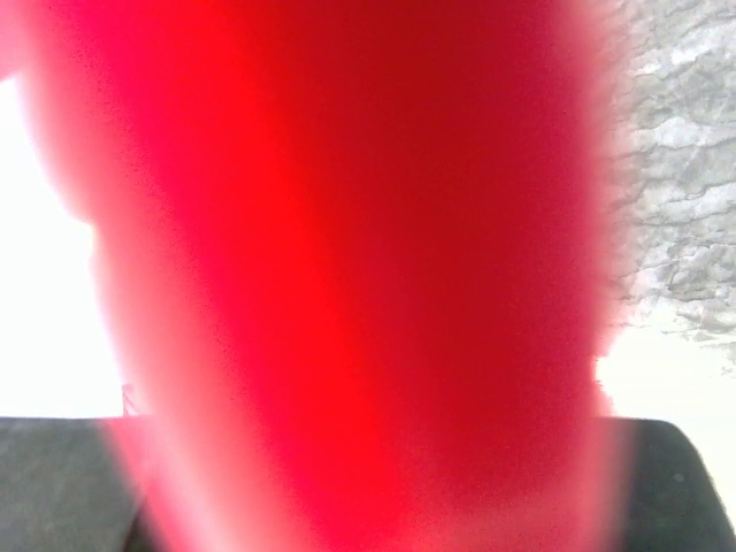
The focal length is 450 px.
From the camera, how far is the point at <708, 349>?
A) 4.0 inches
B) 6.5 inches
B) 6.5 inches
From the point at <688, 115>, how far is the point at <708, 349>?
A) 3.4 inches
B) 1.8 inches
A) 3.4 inches
Measure the straight-line distance from the point at <706, 63> to the point at <633, 31>.
A) 1.2 inches
B) 2.0 inches
C) 0.7 inches
D) 0.4 inches
A) 1.2 inches
